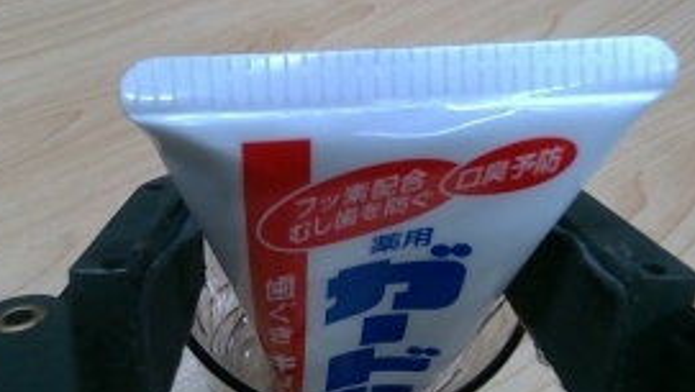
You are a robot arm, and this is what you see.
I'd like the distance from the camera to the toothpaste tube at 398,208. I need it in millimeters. 57 millimeters
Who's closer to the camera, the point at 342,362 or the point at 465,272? the point at 465,272
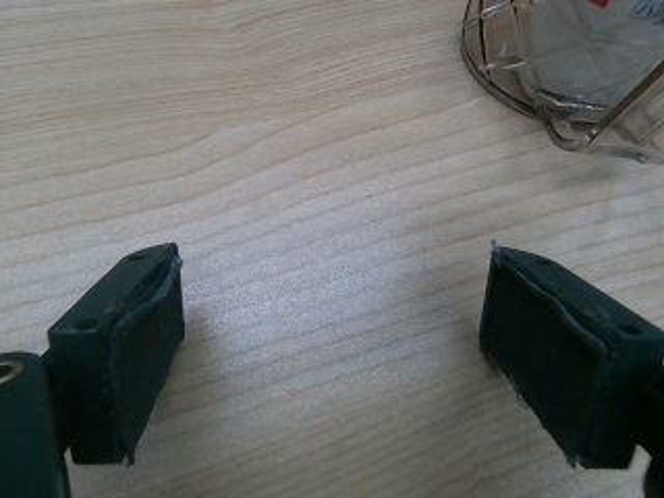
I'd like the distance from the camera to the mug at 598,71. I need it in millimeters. 126 millimeters
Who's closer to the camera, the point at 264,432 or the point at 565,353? the point at 565,353
